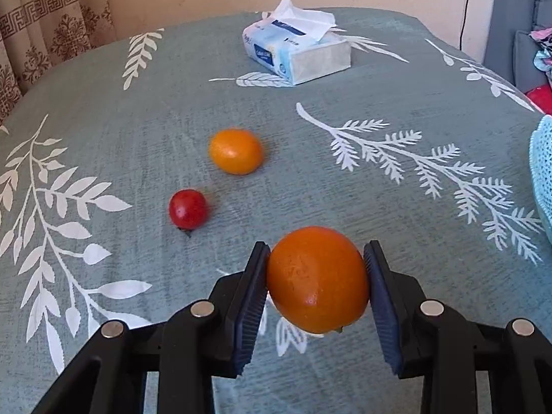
Estimate the orange fruit at (315, 269)'s real width, not how big it looks in the image. -> That'd be about 35 mm.
The small red tomato at (187, 204) to the orange fruit at (315, 269), how far? -> Around 133 mm, point to point.
Work out how far the small red tomato at (187, 204) is from the camera's viewpoint. -> The camera is 199 mm from the small red tomato at (187, 204).
How far does the camera sit from the orange fruit at (315, 269)? -> Roughly 100 mm from the viewpoint.
